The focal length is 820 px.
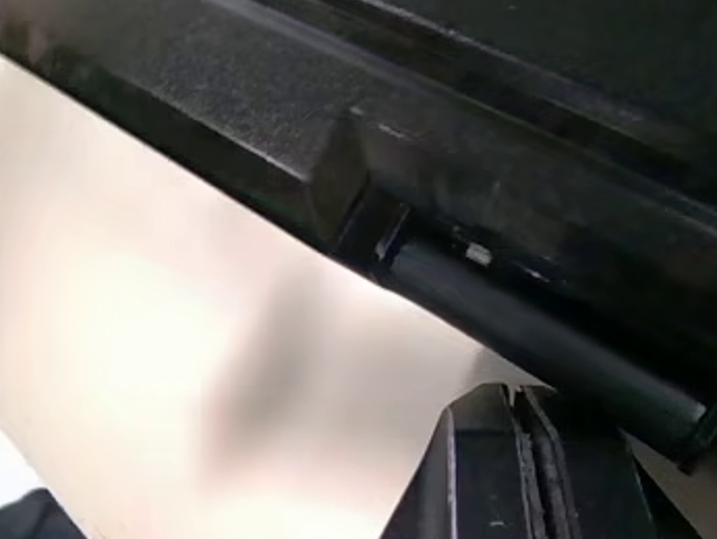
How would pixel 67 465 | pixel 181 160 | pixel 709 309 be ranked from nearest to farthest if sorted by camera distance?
pixel 709 309, pixel 181 160, pixel 67 465

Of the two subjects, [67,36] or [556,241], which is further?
[67,36]

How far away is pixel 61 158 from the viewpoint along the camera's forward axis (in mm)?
153

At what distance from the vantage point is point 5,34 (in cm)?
11.4

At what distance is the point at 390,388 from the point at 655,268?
51 mm

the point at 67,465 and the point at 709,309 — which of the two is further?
the point at 67,465

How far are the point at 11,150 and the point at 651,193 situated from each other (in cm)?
13.1

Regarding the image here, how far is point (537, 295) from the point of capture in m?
0.077

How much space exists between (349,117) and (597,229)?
27 mm

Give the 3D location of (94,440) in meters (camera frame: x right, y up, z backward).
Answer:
(-0.044, -0.029, -0.137)

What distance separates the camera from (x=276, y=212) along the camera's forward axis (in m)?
0.090

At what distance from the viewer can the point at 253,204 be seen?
9.4 centimetres

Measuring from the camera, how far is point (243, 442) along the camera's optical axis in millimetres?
122

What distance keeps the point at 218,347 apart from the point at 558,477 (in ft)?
0.233

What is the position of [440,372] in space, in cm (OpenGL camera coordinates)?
(1.1, -1.4, -10.7)

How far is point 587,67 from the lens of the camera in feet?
0.233

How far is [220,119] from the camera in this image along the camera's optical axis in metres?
0.090

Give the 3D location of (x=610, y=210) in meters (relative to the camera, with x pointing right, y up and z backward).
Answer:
(0.021, 0.005, -0.069)

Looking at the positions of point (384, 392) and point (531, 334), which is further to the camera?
point (384, 392)

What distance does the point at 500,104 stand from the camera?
0.244 ft

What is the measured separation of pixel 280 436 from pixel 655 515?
0.214ft

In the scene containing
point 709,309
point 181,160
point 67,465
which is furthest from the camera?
point 67,465

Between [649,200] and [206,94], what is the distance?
4.8 cm
